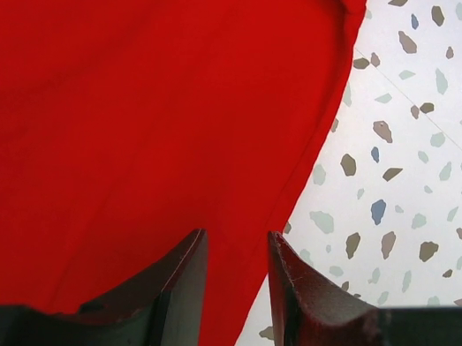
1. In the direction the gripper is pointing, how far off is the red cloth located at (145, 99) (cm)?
8.8
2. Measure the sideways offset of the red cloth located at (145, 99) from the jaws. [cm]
5.5 to the left
